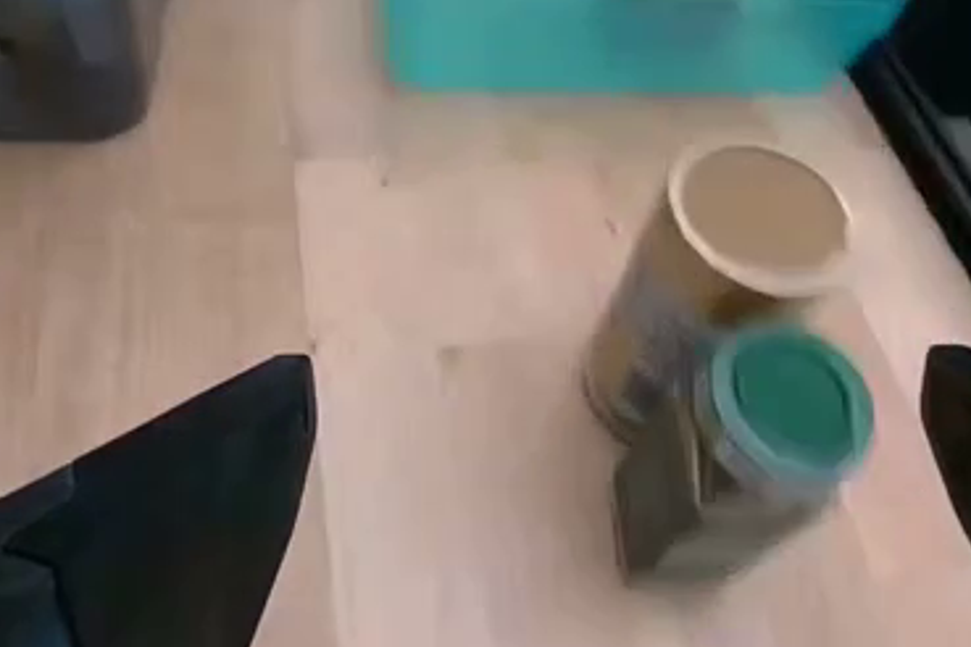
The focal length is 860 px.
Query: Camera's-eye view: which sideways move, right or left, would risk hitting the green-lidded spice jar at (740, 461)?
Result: right
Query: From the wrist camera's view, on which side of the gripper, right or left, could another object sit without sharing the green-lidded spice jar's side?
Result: left
